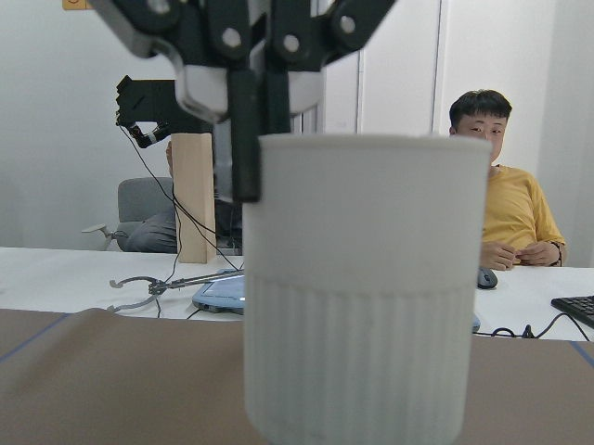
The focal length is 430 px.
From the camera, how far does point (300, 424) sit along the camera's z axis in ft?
0.392

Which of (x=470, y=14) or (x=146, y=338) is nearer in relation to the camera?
(x=146, y=338)

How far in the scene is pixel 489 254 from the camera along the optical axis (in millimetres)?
1273

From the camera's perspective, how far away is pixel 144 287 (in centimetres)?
111.7

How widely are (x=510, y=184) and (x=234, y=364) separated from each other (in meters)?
1.327

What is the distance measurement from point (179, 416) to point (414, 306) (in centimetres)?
43.5

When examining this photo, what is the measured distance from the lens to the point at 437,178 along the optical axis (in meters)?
0.113

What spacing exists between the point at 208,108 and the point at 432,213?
0.078 m

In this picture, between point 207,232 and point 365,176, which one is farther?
point 207,232

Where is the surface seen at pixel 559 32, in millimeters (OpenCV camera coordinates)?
(1393, -1007, 2280)

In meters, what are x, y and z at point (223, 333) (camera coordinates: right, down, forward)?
(-0.115, 0.173, 0.659)

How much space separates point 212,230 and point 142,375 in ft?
2.714

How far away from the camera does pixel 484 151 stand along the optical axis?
0.125m

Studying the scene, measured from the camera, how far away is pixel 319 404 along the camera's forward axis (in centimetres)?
11.7

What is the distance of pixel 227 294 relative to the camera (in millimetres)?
1005

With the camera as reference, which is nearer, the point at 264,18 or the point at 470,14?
the point at 264,18

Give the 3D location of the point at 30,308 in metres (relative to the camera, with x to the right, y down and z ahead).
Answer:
(-0.614, 0.200, 0.981)

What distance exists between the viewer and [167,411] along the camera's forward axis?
479 mm

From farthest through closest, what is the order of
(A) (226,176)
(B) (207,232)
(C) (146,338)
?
(B) (207,232) > (C) (146,338) > (A) (226,176)

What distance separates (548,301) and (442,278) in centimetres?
109.9

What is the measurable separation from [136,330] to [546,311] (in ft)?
2.889

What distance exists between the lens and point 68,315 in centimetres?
72.0

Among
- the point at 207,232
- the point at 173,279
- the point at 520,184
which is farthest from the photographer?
the point at 520,184
